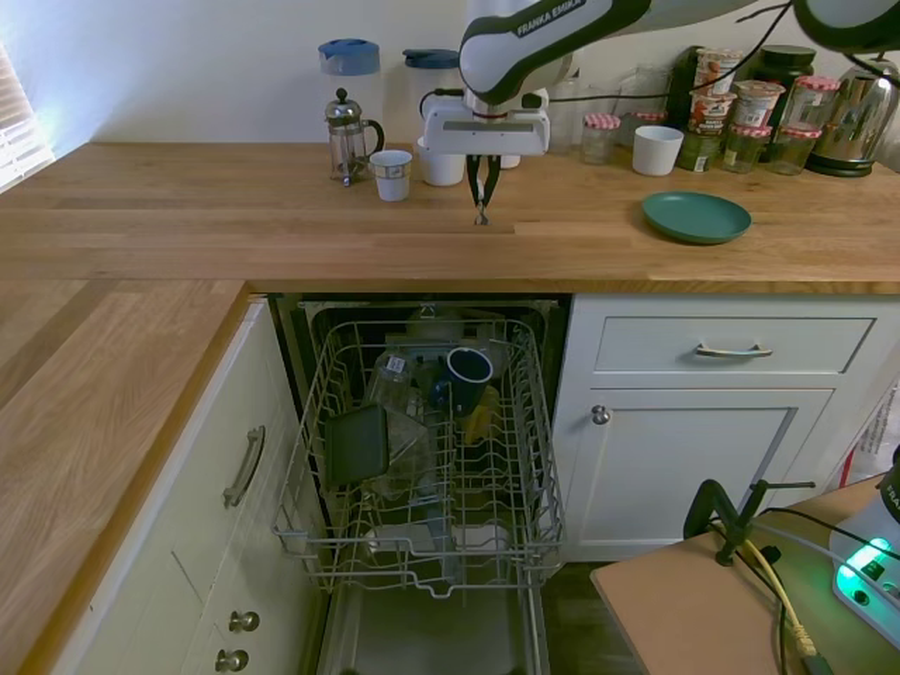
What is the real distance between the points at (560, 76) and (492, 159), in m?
0.199
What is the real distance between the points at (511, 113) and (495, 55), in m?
0.195
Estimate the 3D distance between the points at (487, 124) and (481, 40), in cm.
20.7
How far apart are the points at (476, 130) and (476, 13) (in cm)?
16.4
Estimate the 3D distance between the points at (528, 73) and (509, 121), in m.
0.208
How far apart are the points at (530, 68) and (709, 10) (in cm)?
18.7
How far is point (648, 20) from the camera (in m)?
0.560
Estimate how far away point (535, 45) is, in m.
0.621
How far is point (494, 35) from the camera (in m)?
0.644
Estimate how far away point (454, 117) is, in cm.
84.8
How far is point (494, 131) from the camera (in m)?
0.866
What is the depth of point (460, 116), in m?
0.847
